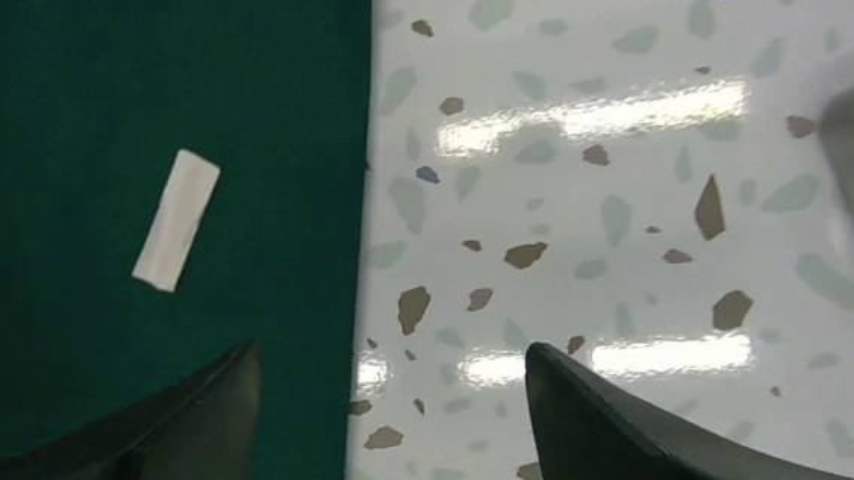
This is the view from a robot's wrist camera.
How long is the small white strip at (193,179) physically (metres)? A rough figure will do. 0.07 metres
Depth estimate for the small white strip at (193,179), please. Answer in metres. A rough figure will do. 0.29 metres
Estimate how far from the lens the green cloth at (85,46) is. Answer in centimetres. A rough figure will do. 29 centimetres
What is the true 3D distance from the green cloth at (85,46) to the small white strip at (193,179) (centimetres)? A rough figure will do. 8 centimetres
